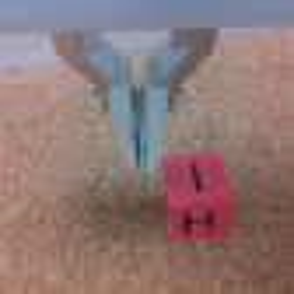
Width of the pink block please. (Unit: cm) Reply in plain English.

Just about 3.3 cm.

